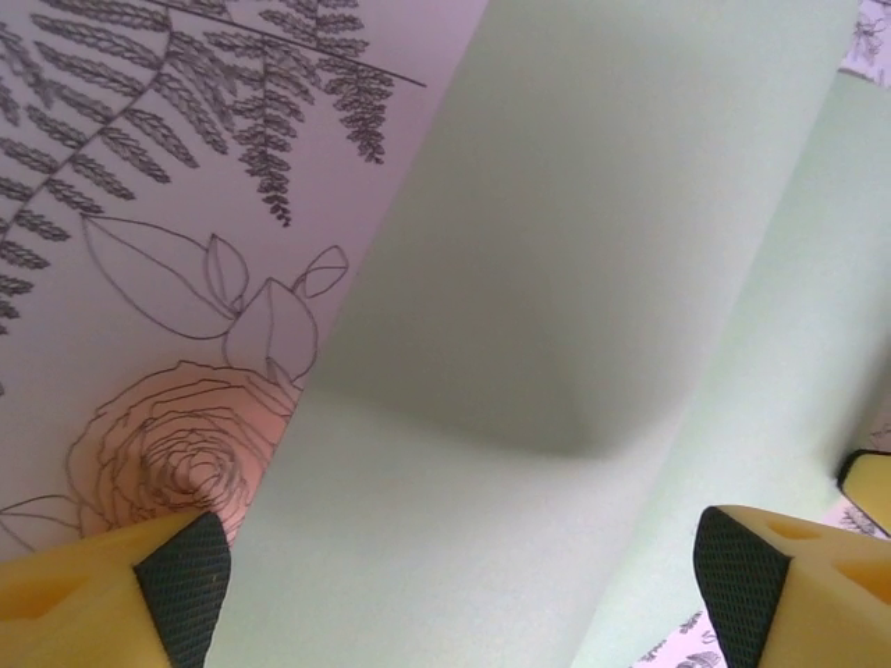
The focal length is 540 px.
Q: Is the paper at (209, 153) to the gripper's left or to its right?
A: Left
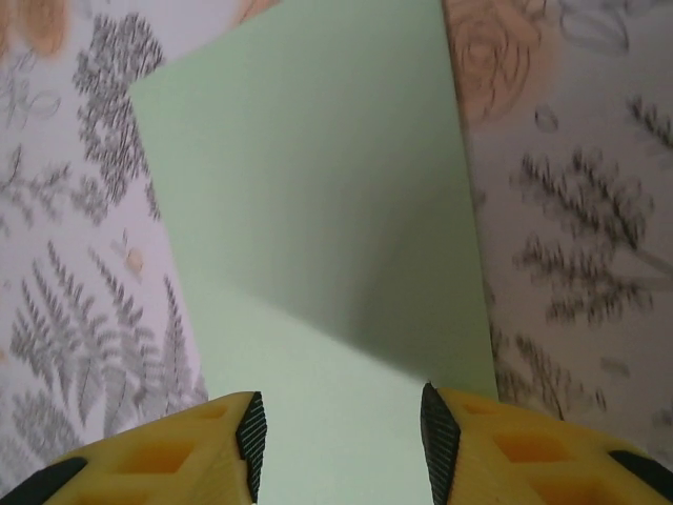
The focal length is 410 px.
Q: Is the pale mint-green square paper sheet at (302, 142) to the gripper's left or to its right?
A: Left
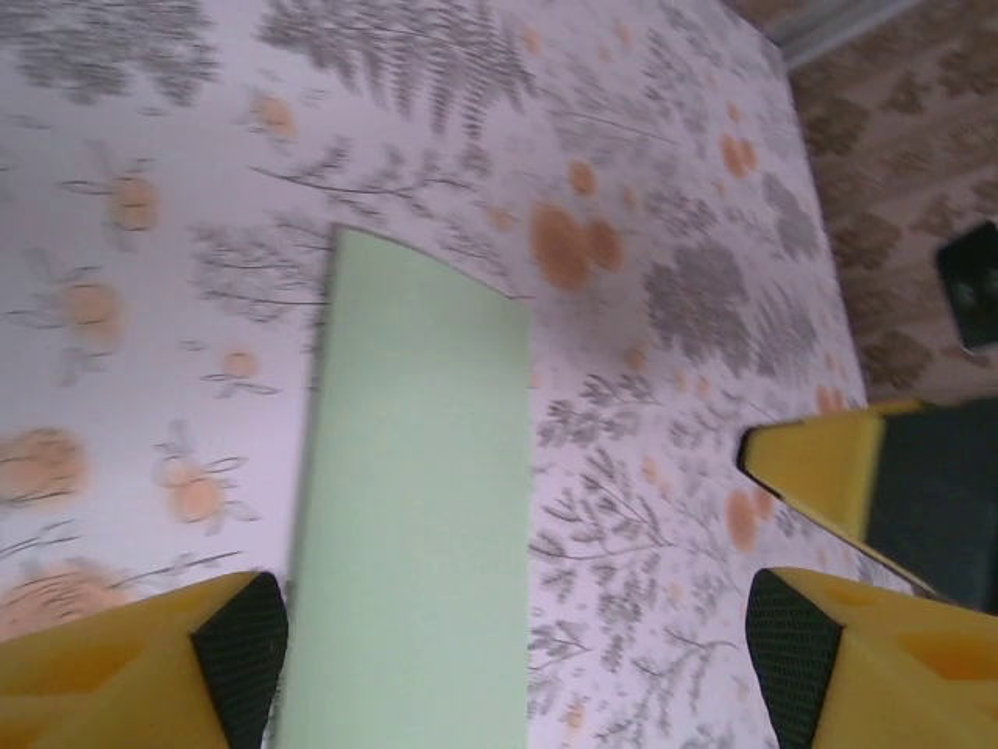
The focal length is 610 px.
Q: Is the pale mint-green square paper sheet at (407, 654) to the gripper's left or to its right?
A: Left
